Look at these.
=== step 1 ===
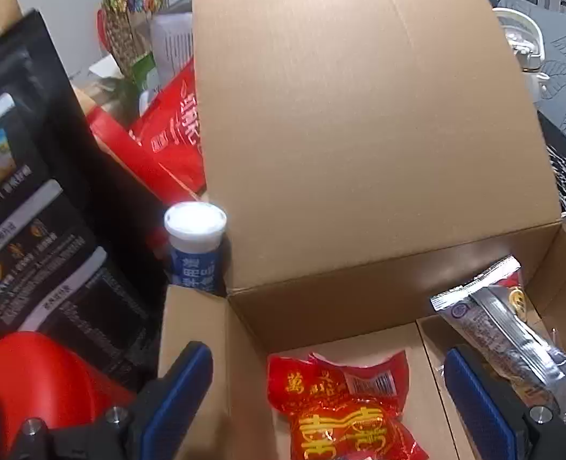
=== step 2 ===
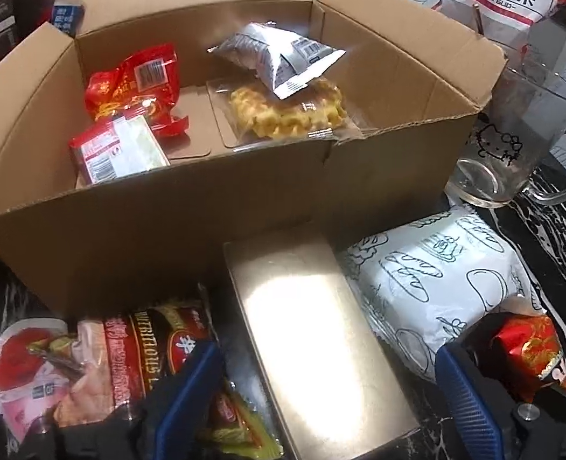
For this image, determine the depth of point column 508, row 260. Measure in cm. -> about 12.9cm
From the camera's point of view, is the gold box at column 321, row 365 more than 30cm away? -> no
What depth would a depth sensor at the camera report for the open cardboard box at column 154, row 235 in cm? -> about 12.2cm
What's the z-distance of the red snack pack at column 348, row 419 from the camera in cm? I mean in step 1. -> about 16.8cm
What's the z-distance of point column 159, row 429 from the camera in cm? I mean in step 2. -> about 6.6cm
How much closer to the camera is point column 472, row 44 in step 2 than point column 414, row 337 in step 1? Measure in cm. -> 8.3cm
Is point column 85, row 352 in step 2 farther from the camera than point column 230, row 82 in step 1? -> no
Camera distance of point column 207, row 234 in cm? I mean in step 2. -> about 13.3cm
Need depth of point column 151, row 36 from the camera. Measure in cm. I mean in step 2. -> about 25.2cm
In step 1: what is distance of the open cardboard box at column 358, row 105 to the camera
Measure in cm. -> about 18.5cm
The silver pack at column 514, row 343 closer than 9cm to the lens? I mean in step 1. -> no
